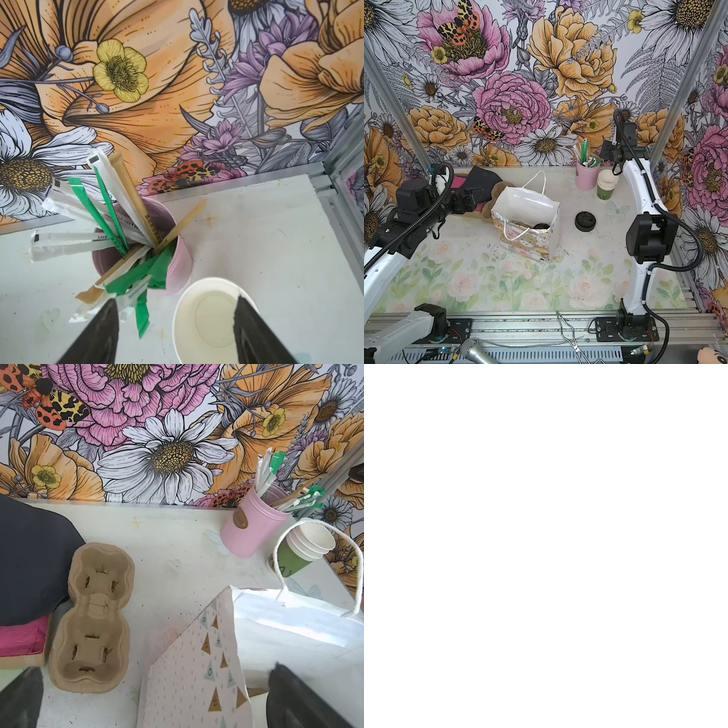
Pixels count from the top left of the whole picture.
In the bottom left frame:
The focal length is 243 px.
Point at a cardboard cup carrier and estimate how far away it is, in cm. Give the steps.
Position in the image: (93, 620)
Edge pixels: (78, 692), (117, 547)
Size in pixels = sqrt((117 - 78)**2 + (692 - 547)**2) = 150 px
Real size ~ 21.5 cm
Distance = focal length * real size / size in pixels = 243 * 21.5 / 150 = 34.8 cm
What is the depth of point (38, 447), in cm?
48.3
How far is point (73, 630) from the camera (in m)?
0.365
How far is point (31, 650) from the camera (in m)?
0.330
